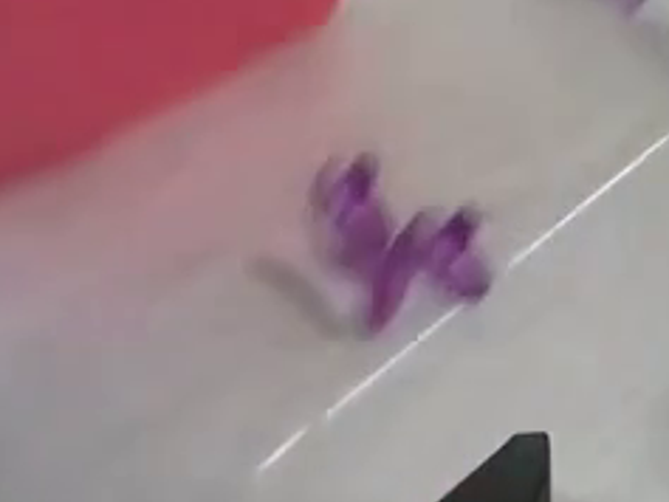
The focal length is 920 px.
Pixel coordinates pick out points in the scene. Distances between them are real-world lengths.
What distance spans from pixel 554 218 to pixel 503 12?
0.06 meters

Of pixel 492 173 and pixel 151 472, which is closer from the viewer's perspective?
pixel 151 472

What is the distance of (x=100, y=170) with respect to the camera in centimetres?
21.3

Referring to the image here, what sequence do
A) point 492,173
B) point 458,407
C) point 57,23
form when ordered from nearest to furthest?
point 57,23, point 458,407, point 492,173

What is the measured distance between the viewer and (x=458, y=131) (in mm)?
230

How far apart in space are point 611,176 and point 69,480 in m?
0.14

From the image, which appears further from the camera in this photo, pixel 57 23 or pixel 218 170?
pixel 218 170

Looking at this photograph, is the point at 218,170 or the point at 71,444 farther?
the point at 218,170

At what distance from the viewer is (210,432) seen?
18.9cm

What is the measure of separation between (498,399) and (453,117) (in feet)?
0.24

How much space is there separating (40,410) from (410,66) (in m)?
0.12

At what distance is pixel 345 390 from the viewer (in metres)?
0.20

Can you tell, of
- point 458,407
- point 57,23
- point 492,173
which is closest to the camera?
point 57,23

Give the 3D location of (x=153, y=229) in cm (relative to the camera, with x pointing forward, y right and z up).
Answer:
(20.8, -3.6, 0.4)

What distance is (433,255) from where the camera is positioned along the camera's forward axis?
0.21m

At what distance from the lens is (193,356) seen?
0.20 metres

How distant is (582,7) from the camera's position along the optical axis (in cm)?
25.6

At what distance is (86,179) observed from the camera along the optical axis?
0.695ft

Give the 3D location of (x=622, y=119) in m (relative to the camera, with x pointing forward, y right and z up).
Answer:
(0.239, 0.077, 0.036)

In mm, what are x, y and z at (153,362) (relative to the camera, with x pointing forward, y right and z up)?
(195, -35, -23)

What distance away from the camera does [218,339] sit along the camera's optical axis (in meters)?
0.20

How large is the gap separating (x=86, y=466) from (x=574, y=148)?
0.14 meters

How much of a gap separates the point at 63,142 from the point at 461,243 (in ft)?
0.28
